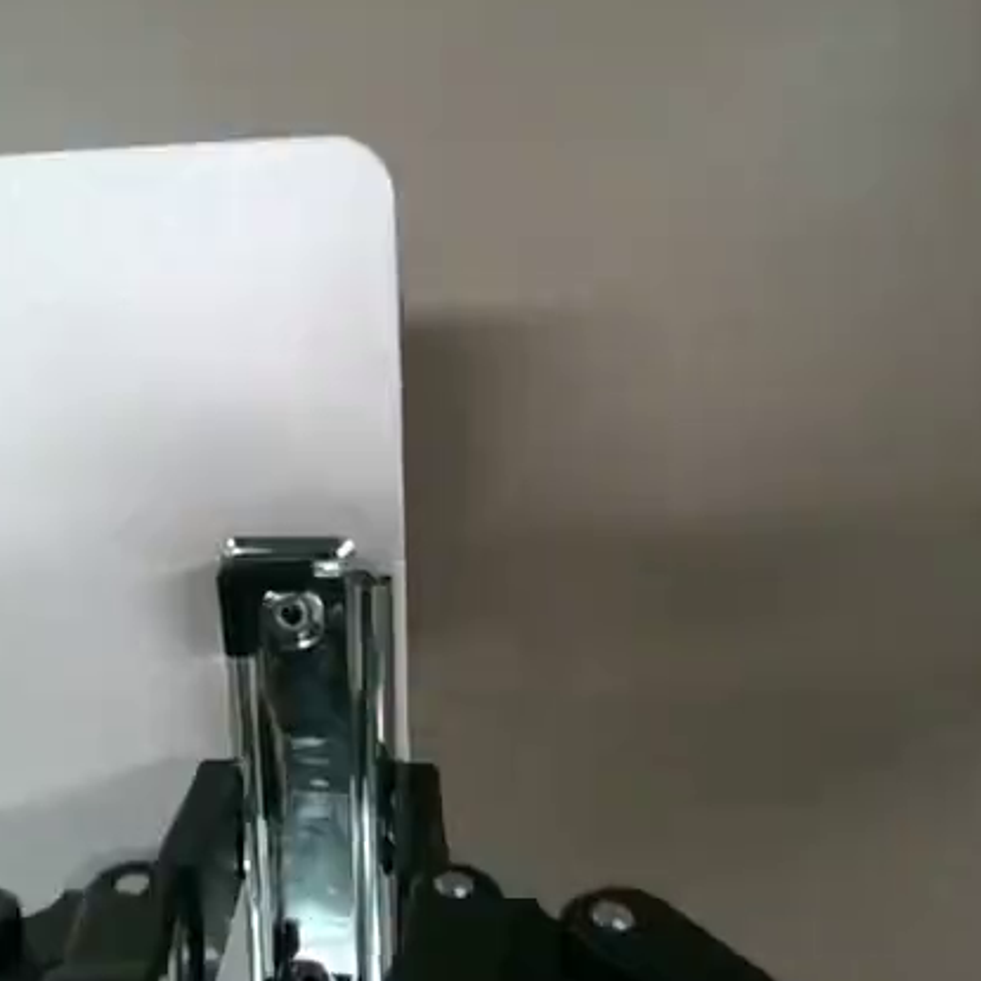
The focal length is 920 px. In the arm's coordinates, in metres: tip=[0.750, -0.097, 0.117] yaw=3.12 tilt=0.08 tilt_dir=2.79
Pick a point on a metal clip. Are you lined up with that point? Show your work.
Metal clip: at (301, 712)
Going straight down, the gripper lands at: (322, 811)
Offset right in the image ≈ -0.002 m
Offset up in the image ≈ 0.020 m
Image right, in the arm's axes = (cos(yaw), sin(yaw)) = (cos(3.12), sin(3.12)) = (-1.000, 0.022)
Image up, in the arm's axes = (-sin(yaw), cos(yaw)) = (-0.022, -1.000)
Move = offset right × image right + offset up × image up = -0.002 × (-1.000, 0.022) + 0.020 × (-0.022, -1.000) = (0.002, -0.020) m
Target = tip + move = (0.750, -0.097) + (0.002, -0.020) = (0.752, -0.117) m
Length of the move = √(0.002² + (-0.020)²) = 0.02010 m
Lined up (within 0.02 m)? 0.02010 ≥ 0.02, so no
